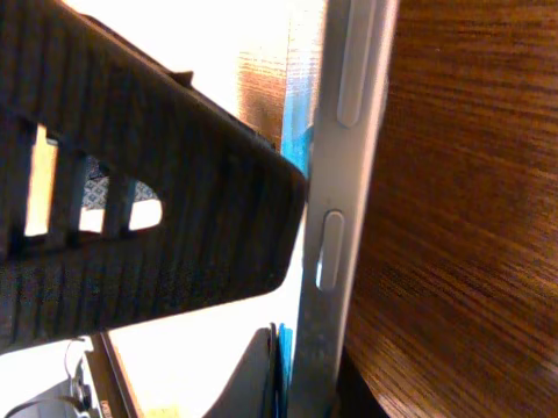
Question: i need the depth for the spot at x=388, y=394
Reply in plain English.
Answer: From the viewpoint of this photo, the spot at x=388, y=394 is 101 millimetres away.

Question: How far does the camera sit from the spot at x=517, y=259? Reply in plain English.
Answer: The range from the camera to the spot at x=517, y=259 is 71 millimetres.

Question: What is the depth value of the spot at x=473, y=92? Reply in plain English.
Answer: Looking through the camera, the spot at x=473, y=92 is about 76 millimetres away.

